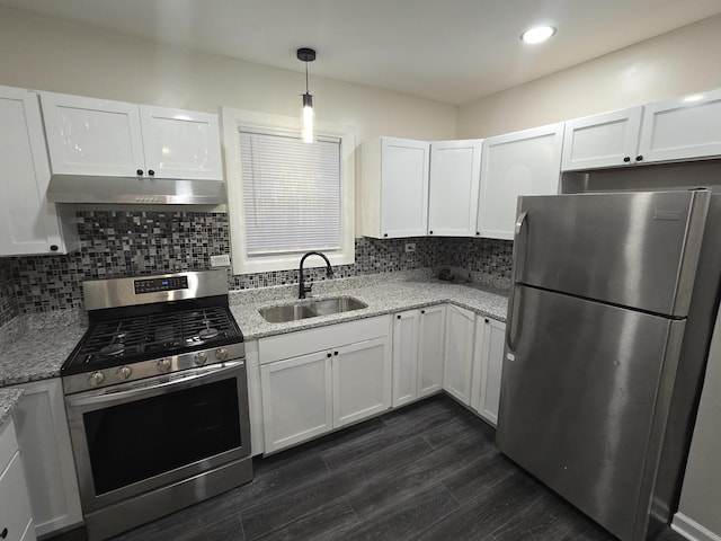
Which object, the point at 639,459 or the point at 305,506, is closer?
the point at 639,459

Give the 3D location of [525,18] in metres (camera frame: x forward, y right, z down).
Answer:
(1.70, 0.86, -1.31)

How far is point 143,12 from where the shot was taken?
1.67m

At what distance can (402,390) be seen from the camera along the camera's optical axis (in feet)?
8.34

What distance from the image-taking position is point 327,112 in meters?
2.55

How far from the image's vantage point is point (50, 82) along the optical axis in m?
1.78

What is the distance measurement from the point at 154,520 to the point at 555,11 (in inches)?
131

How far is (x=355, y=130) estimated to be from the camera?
2.69 m

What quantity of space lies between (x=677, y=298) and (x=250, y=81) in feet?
8.75

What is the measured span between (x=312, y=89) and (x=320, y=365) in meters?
2.03

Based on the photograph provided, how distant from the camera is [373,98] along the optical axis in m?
2.74

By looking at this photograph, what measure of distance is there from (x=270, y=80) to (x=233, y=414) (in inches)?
87.8

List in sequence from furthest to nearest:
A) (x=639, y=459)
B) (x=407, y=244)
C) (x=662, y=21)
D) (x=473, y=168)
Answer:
(x=407, y=244) > (x=473, y=168) > (x=662, y=21) > (x=639, y=459)

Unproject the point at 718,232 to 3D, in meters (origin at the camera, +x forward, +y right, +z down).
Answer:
(1.34, 1.48, -0.16)

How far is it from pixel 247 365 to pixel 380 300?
109 cm

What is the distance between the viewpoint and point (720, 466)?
1.50 metres

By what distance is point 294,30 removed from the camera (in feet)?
6.04

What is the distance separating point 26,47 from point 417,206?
2559mm

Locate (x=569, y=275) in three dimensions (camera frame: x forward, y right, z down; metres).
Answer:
(1.65, 1.06, 0.03)

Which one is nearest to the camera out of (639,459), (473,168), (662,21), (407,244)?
(639,459)

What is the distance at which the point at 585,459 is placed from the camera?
5.45 ft

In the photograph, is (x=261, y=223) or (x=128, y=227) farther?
(x=261, y=223)
